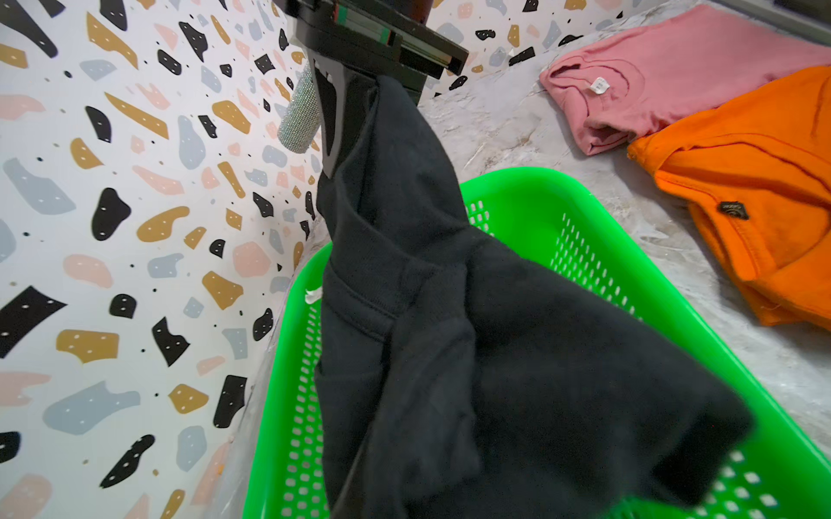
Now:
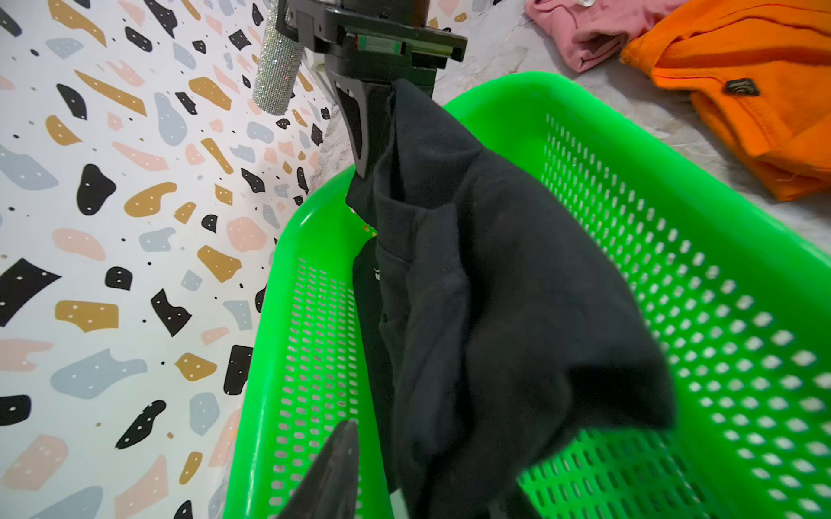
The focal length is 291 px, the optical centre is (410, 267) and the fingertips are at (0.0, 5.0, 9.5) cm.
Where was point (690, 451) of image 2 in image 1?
out of view
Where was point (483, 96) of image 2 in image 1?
[503, 180]
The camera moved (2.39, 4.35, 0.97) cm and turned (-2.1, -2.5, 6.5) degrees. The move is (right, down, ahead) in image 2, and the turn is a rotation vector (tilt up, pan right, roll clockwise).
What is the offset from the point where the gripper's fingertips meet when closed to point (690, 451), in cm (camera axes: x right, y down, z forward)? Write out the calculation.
Match in image 1: out of view, so can't triangulate
Estimated depth: about 14.8 cm
Right of the camera: about 14.3 cm
Down from the camera: about 8.8 cm
Offset = (right, down, depth) - fingertips = (14.3, 8.8, 14.8) - (0.0, 5.0, 9.5) = (14.3, 3.8, 5.3) cm
Would the fingertips close on that exact spot? no
